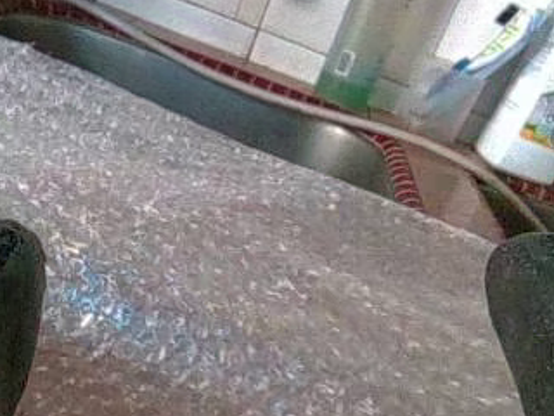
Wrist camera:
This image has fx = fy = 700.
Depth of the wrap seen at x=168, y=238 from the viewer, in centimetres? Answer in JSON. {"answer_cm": 29.1}
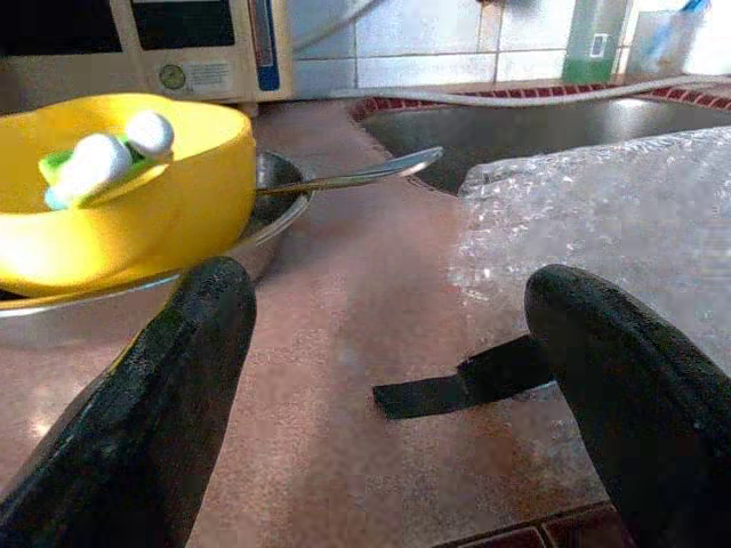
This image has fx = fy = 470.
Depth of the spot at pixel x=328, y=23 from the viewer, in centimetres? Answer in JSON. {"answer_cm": 53.4}
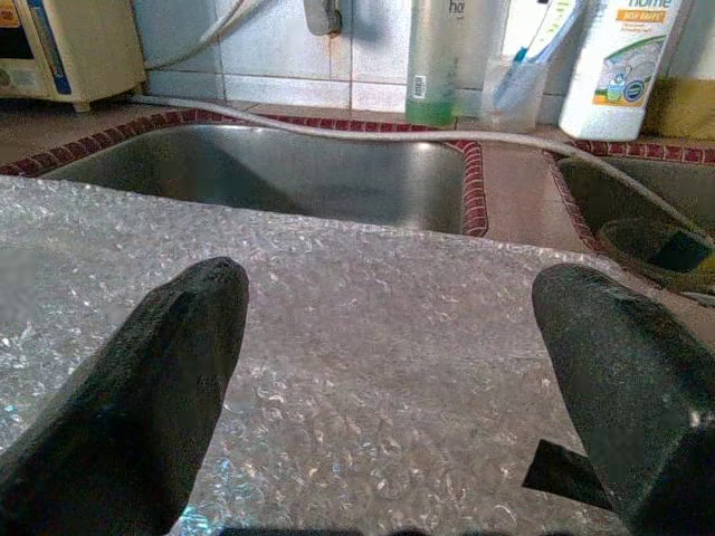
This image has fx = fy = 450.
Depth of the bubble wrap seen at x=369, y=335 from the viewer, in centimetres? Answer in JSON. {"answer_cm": 16.8}
